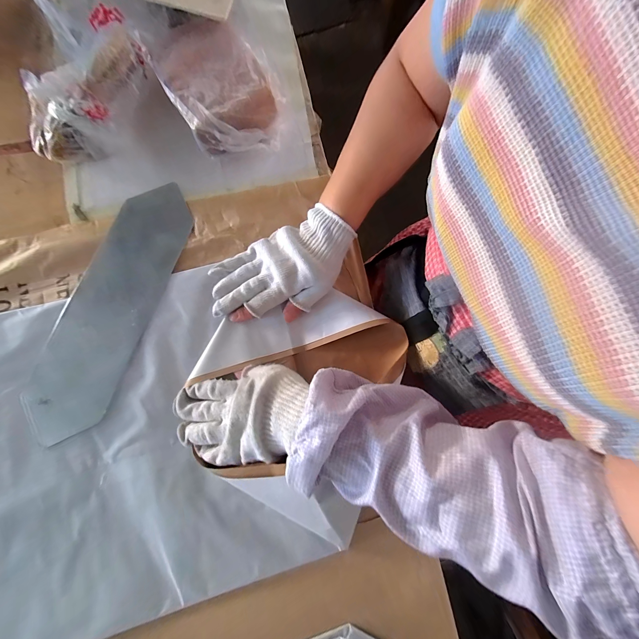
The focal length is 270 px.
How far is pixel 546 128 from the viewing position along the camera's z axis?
16.5cm

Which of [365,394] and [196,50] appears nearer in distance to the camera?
[365,394]

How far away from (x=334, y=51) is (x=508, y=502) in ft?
5.634

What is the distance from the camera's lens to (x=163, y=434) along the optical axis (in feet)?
1.035

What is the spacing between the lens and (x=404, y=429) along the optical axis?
216mm

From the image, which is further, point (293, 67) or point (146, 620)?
point (293, 67)

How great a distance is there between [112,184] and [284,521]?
47.7 centimetres

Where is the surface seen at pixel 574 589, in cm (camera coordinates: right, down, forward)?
(13.8, 14.5, 14.7)

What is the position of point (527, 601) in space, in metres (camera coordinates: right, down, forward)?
(0.123, 0.167, 0.161)

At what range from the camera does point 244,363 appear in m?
0.323

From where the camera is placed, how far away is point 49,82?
0.341 metres

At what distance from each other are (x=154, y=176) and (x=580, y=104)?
441 millimetres

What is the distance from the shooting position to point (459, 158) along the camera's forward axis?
0.704ft

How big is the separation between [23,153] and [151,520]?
1.678 feet

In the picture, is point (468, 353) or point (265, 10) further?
point (265, 10)

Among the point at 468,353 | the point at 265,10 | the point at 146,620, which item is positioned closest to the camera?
the point at 468,353

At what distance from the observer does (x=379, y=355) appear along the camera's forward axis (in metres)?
0.329

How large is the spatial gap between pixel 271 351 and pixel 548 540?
0.895 ft

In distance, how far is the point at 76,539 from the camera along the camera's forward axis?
0.291 meters

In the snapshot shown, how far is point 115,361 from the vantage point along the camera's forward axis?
0.322 m

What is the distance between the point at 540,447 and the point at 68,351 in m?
0.465

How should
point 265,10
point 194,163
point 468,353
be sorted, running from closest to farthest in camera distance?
point 468,353 < point 194,163 < point 265,10

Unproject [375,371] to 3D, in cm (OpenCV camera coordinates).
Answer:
(6.7, 6.2, 32.5)
